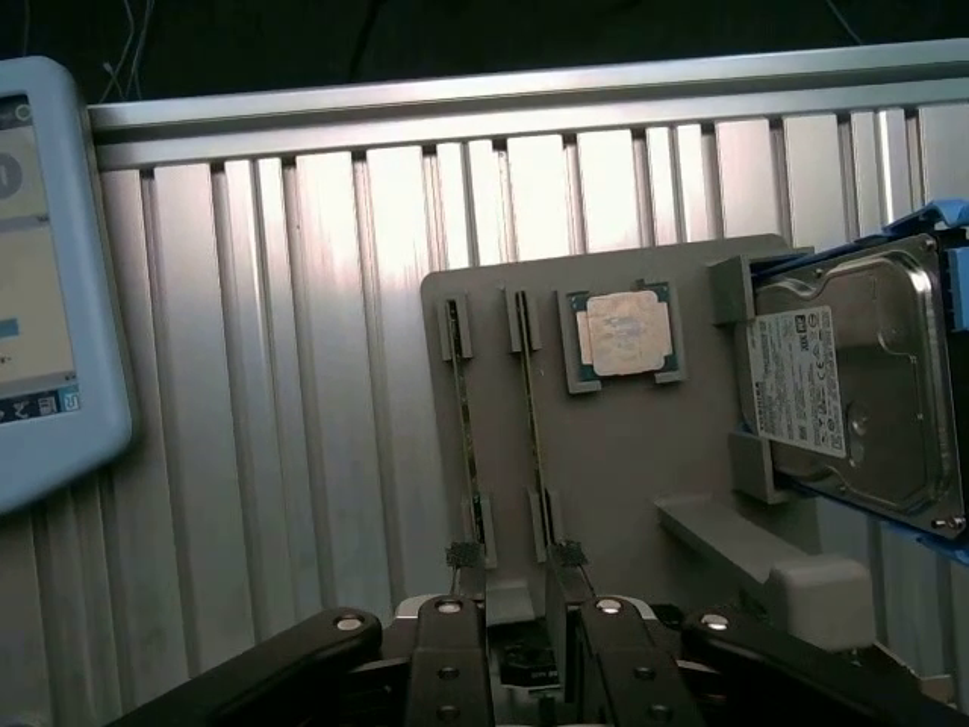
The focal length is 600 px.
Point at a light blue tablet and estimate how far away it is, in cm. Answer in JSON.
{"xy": [47, 271], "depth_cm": 29.9}
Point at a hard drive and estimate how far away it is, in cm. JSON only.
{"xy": [848, 388], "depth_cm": 23.1}
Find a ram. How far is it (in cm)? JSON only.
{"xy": [535, 424], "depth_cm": 32.3}
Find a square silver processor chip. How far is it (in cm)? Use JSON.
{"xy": [624, 332], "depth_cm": 31.9}
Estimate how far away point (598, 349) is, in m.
0.32
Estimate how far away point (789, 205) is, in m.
0.34
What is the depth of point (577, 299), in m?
0.32
